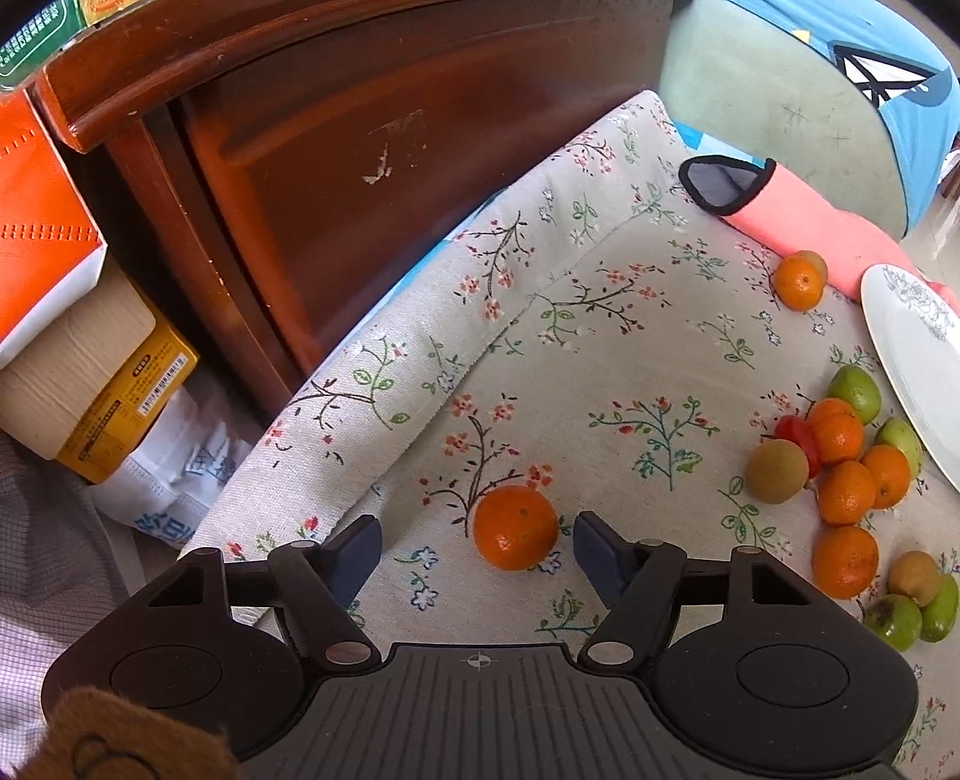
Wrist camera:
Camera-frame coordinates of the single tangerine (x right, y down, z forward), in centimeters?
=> (1.1, 3.7, 14.4)
